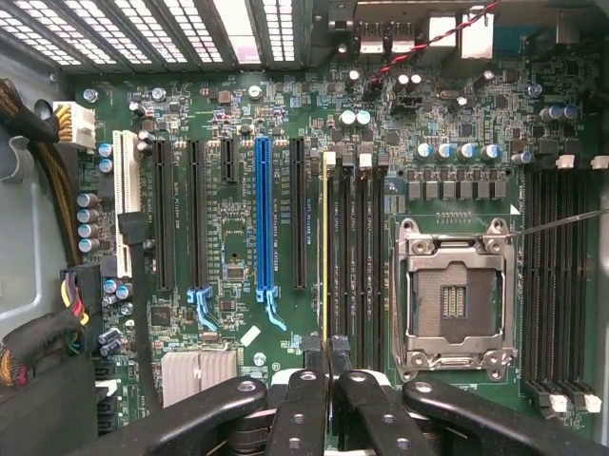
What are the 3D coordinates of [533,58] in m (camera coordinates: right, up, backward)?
(0.140, 0.107, -0.226)

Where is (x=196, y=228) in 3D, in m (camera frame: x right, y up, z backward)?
(-0.065, 0.003, -0.226)

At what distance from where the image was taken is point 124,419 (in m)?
0.24

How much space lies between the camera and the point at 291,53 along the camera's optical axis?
0.20m

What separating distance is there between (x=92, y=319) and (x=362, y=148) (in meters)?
0.19

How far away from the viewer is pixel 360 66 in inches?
8.93

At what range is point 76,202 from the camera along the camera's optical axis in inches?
8.92

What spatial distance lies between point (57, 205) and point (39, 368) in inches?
3.63

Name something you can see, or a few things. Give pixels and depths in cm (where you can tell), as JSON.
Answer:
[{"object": "ram", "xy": [325, 248]}, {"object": "open CPU socket", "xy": [456, 294], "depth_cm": 23.2}]

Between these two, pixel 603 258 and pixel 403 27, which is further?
pixel 603 258

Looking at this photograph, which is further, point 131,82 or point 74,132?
point 131,82

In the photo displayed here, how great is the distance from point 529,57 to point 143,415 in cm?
33.1

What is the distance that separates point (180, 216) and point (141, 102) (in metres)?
0.07

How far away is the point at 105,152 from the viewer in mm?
222

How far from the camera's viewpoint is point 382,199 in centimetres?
22.9

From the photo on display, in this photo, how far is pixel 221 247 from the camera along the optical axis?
0.23 m

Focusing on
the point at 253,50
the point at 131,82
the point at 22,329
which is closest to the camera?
the point at 22,329

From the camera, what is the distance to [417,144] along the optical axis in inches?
9.05
